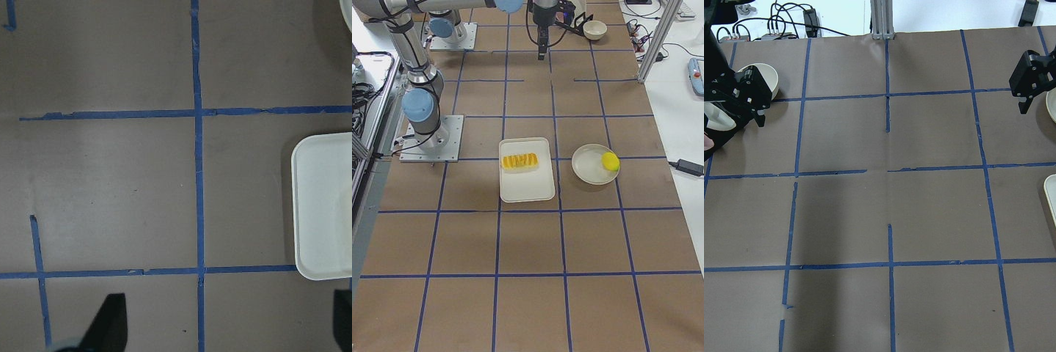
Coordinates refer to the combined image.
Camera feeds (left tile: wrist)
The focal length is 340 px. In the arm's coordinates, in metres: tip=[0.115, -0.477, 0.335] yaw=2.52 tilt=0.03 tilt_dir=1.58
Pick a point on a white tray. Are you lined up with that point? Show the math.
White tray: pixel (325, 213)
Going straight down, the gripper lands at: (207, 184)
Gap right in the picture ≈ 0.176 m
Gap up in the picture ≈ -0.048 m
Picture right, in the arm's axes = (cos(yaw), sin(yaw)) = (cos(2.52), sin(2.52)) = (-0.813, 0.582)
Picture up, in the arm's axes = (-sin(yaw), cos(yaw)) = (-0.582, -0.813)
Move = gap right × picture right + gap up × picture up = 0.176 × (-0.813, 0.582) + (-0.048) × (-0.582, -0.813) = (-0.115, 0.141) m
Target = tip + move = (0.115, -0.477) + (-0.115, 0.141) = (0.000, -0.336) m
Distance to move = √((-0.115)² + 0.141²) = 0.182 m
Lined up (within 0.02 m)? 0.182 ≥ 0.02, so no
